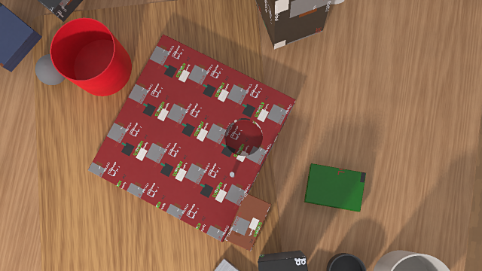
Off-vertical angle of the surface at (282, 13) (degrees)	0
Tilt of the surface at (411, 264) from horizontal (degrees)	0
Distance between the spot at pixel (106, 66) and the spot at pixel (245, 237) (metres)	0.31
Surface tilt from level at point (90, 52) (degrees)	0
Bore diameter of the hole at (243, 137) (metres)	0.05
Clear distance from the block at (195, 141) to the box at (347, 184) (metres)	0.06
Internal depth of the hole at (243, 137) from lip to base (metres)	0.02
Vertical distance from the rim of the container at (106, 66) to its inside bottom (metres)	0.08
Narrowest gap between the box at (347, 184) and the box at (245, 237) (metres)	0.04
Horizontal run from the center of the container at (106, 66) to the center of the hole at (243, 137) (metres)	0.23
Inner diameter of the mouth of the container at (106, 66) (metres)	0.08
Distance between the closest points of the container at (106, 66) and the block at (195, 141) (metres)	0.02
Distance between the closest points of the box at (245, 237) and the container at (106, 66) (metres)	0.23
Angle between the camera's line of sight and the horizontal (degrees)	81
